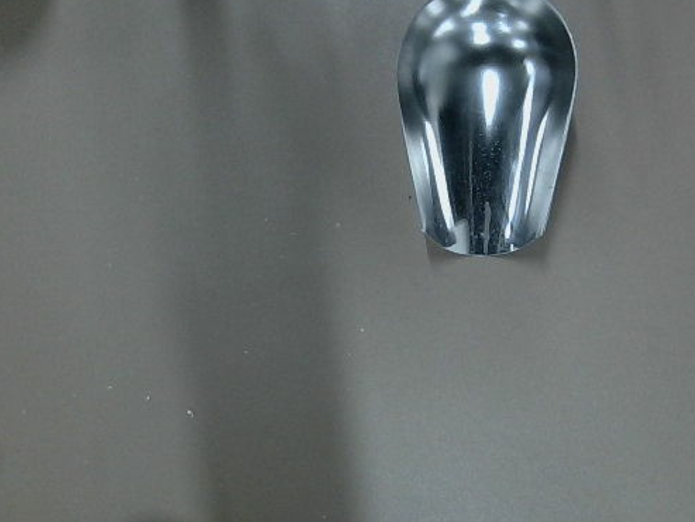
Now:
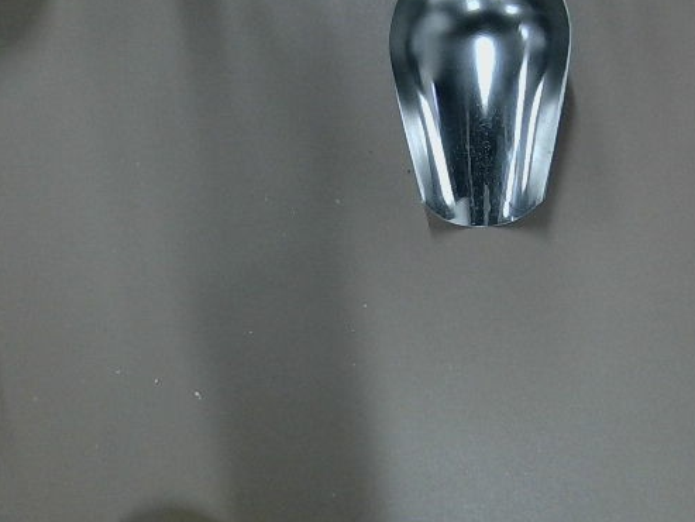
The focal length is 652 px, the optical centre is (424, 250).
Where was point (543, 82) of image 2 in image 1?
[547, 116]
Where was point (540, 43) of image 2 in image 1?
[545, 77]
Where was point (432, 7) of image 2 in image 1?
[440, 38]
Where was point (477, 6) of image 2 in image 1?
[485, 38]
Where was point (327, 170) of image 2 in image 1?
[328, 192]
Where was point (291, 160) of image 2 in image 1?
[292, 180]
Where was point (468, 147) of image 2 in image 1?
[470, 176]
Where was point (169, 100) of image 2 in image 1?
[171, 116]
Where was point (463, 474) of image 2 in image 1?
[453, 500]
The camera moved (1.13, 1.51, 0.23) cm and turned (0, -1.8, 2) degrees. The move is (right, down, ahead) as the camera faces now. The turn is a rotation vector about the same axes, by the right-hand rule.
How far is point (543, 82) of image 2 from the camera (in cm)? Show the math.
In image 1: (547, 116)
Lens distortion: small
Without the rotation = (547, 116) rotated by (0, 1.8, -2) degrees = (564, 111)
Disparity in y = 111 - 82 = 29 px
Pixels from centre = 111 - 250 = -139 px
Depth = (focal length * move down - pixels from centre * move ahead) / disparity = (652 * 1.51 - (-139) * 0.23) / 29 = (984.52 - (-31.97)) / 29 = 1016.49 / 29 = 35.1 cm
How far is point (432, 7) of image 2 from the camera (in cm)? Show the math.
In image 1: (440, 38)
Lens distortion: small
Without the rotation = (440, 38) rotated by (0, 1.8, -2) degrees = (453, 37)
Disparity in y = 37 - 7 = 30 px
Pixels from centre = 37 - 250 = -213 px
Depth = (focal length * move down - pixels from centre * move ahead) / disparity = (652 * 1.51 - (-213) * 0.23) / 30 = (984.52 - (-48.99)) / 30 = 1033.51 / 30 = 34.5 cm
